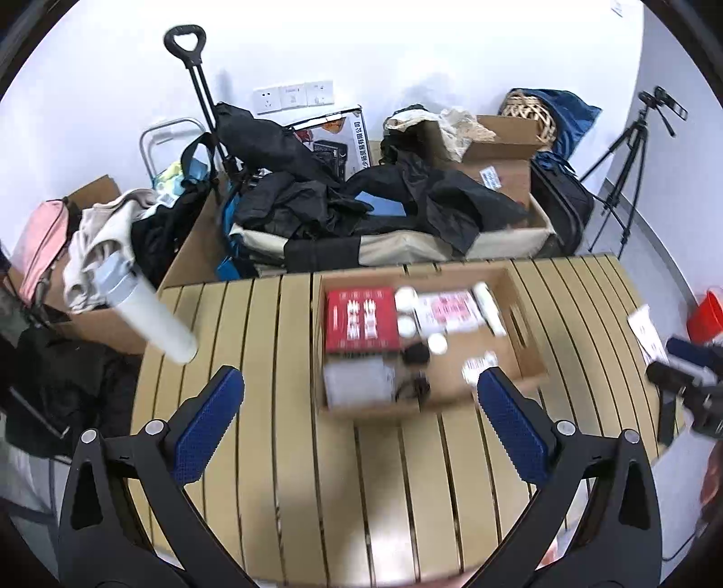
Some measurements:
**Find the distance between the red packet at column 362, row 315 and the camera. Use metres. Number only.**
0.415

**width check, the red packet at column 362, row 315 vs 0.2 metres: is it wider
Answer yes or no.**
no

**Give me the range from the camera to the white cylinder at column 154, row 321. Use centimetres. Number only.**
32.0

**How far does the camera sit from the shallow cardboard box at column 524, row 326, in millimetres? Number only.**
369

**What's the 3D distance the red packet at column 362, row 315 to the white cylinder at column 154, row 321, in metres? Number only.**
0.314

